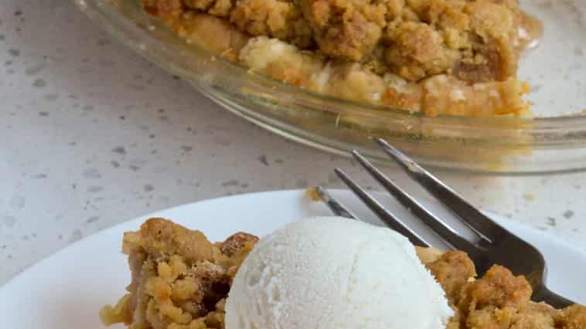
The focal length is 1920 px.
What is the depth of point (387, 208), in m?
0.49
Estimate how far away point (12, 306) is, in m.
0.45
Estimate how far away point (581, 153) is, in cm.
51.9
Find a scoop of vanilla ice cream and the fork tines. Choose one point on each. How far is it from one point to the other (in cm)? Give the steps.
Scoop of vanilla ice cream: pixel (335, 318), depth ≈ 38.8 cm
Fork tines: pixel (410, 202), depth ≈ 48.5 cm
Offset across the image ≈ 3.8 cm
Depth offset = 48.5 - 38.8 = 9.7 cm
Straight-line distance = √(offset across the image² + depth offset²) = √(3.8² + 9.7²) = 10.4 cm
